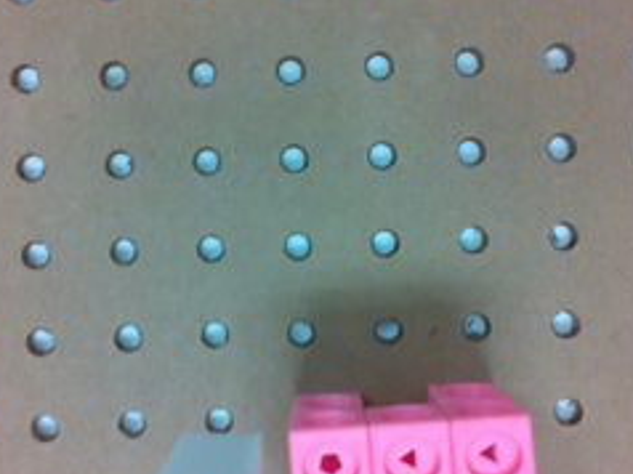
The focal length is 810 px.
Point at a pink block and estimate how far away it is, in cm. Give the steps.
Location: (408, 435)
Endpoints: (372, 457), (451, 449)
Size in pixels = sqrt((451 - 372)**2 + (457 - 449)**2) = 79 px
True size ~ 1.9 cm
Distance = focal length * true size / size in pixels = 810 * 1.9 / 79 = 19.5 cm
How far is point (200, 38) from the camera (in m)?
0.231
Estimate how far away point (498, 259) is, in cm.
23.3
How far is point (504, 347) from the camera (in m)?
0.234
